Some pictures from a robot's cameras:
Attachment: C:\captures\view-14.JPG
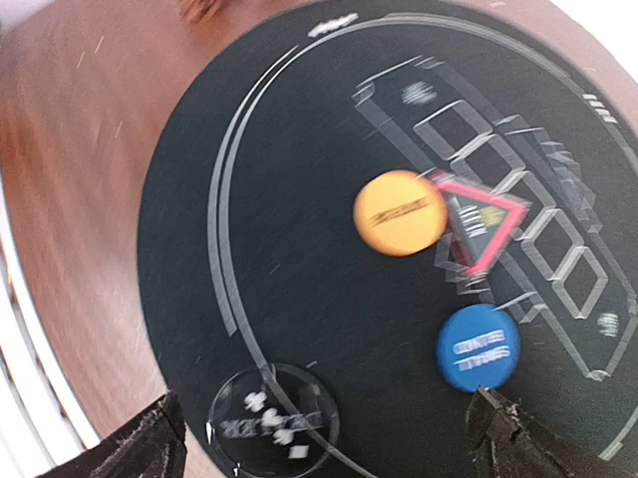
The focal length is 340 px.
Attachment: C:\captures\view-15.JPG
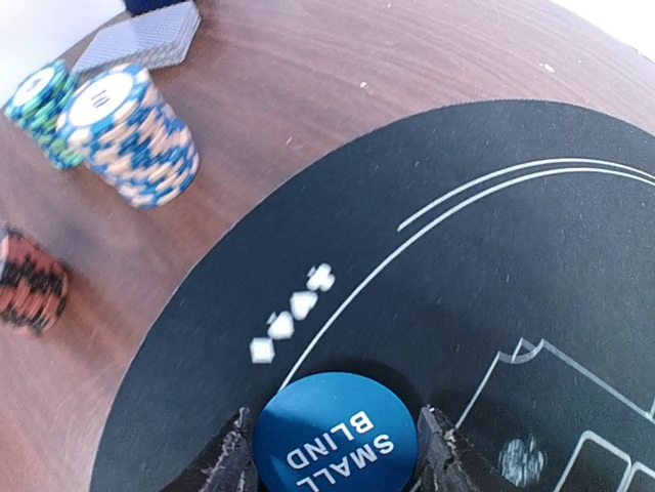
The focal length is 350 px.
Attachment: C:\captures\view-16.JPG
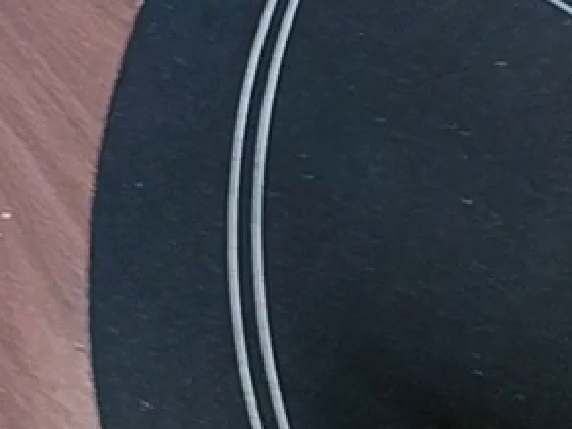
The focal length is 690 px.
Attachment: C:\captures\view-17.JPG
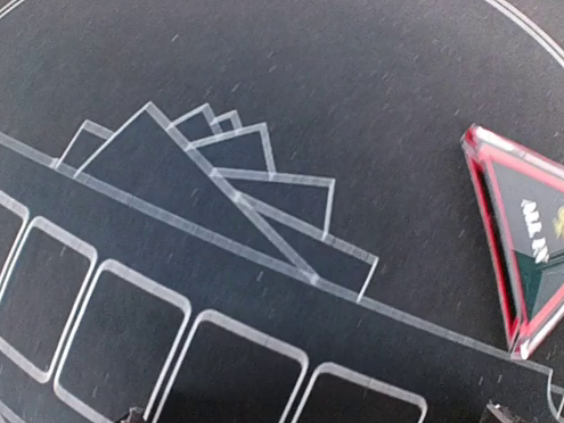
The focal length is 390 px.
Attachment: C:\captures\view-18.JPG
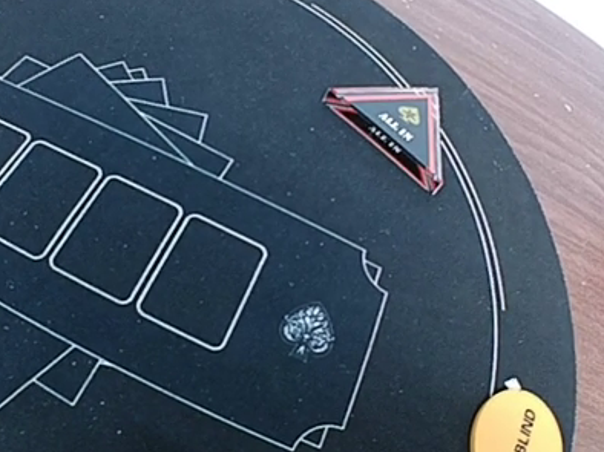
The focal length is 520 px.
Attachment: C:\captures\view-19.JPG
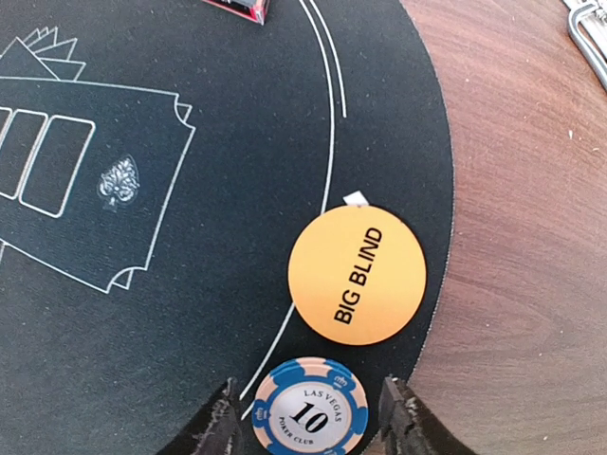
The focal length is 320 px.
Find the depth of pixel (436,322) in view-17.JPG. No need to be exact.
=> Looks like 98 mm.
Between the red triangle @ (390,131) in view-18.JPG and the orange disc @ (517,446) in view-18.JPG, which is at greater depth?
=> The red triangle is deeper.
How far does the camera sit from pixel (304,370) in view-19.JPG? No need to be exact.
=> 99 mm, roughly.
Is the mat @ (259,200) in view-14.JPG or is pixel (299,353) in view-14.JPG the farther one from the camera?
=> That's the mat @ (259,200) in view-14.JPG.
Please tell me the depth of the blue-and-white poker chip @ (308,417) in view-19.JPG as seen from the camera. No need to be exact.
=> The camera is 96 mm from the blue-and-white poker chip @ (308,417) in view-19.JPG.
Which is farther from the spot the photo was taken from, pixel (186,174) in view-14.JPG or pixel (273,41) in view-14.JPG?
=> Pixel (273,41) in view-14.JPG is farther.
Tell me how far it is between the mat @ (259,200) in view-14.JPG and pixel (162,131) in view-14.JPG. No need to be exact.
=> 85 mm or so.
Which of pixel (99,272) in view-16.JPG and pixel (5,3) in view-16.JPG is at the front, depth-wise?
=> Pixel (99,272) in view-16.JPG is nearer the lens.
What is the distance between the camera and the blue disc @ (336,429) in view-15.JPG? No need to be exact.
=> I'd estimate 90 mm.
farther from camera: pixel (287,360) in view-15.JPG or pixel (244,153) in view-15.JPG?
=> I think pixel (244,153) in view-15.JPG.
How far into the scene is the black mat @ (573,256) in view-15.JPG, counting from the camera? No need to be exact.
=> 125 mm from the camera.
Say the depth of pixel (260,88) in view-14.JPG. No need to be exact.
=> I'd say 215 mm.
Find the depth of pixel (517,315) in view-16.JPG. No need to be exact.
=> Estimated at 144 mm.
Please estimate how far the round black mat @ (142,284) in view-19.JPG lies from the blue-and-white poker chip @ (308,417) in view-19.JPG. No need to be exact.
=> Approximately 76 mm.
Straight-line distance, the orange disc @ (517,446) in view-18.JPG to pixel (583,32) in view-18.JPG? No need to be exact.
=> Looks like 422 mm.
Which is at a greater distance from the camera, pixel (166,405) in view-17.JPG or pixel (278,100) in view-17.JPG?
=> Pixel (278,100) in view-17.JPG lies farther out.
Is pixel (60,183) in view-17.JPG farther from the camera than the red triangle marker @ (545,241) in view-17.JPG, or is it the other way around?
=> It would be pixel (60,183) in view-17.JPG.
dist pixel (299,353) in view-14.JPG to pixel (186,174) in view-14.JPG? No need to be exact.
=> Close to 120 mm.
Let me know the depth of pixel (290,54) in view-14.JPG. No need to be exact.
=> 229 mm.
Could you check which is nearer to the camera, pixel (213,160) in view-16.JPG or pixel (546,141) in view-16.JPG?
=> Pixel (546,141) in view-16.JPG is nearer the lens.
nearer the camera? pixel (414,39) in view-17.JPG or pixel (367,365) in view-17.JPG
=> Looks like pixel (367,365) in view-17.JPG.
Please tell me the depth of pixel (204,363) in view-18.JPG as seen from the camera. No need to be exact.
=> Maybe 167 mm.
